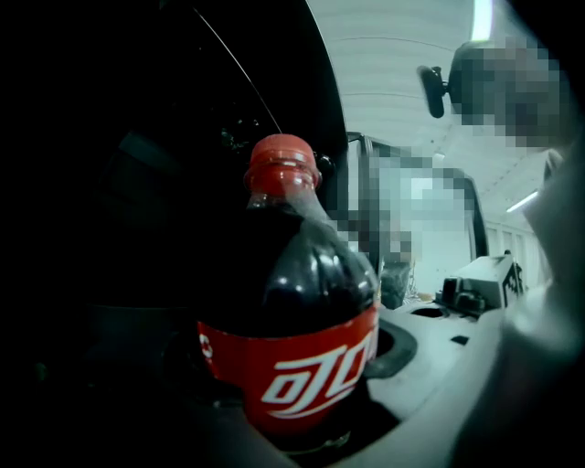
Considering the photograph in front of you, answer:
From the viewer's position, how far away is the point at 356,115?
1.51 m

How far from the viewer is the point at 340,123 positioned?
202mm

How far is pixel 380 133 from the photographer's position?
1.64 meters
